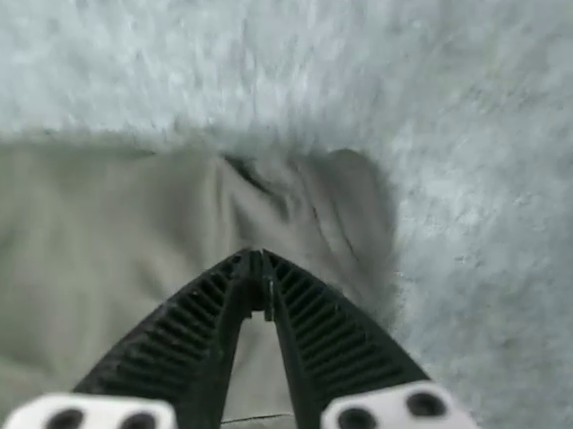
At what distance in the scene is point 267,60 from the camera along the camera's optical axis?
0.470 feet

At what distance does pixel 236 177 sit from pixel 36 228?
0.269ft

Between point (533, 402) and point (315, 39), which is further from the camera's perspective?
point (533, 402)

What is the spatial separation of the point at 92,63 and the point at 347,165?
9.2 cm

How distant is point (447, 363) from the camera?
0.646ft

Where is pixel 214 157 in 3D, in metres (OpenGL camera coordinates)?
(-0.026, 0.020, -0.159)

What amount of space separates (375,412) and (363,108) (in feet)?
0.33

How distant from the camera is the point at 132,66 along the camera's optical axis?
14.7cm

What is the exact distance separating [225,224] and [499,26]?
110 millimetres

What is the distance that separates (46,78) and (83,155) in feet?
0.09

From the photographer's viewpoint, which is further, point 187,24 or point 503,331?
point 503,331

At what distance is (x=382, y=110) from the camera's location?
0.15 m

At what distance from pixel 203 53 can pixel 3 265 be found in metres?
0.12

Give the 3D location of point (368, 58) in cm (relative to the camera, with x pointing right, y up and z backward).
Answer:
(2.6, 5.0, -14.1)

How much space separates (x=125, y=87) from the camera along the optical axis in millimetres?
150

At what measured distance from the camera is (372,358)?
90 millimetres

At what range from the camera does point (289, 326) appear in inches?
4.00

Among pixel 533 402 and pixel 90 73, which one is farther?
pixel 533 402

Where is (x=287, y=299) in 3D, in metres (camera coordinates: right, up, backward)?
(0.000, -0.021, -0.112)

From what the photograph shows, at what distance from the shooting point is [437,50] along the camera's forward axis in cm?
13.9

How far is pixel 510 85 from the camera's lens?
0.14 metres
